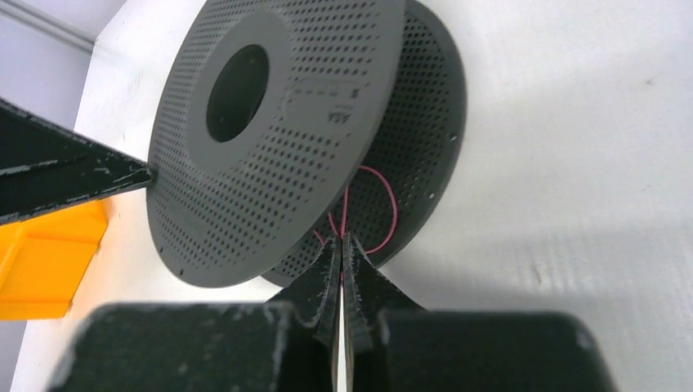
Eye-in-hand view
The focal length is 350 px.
Input: Find the distance between the spot at pixel column 132, row 184 and the spot at pixel column 583, row 20. Give it in mm.
Output: 254
Input: Identify whichever of the spot at pixel column 639, row 315 and the spot at pixel column 177, row 206 lies farther from the camera.
Output: spot at pixel column 177, row 206
Input: Determine whether the spot at pixel column 35, row 163 is positioned farther from the camera than the spot at pixel column 610, row 354.
Output: Yep.
Input: Work out how far the spot at pixel column 475, row 151 is from the camera's viewpoint. Give it in mm.
Output: 169
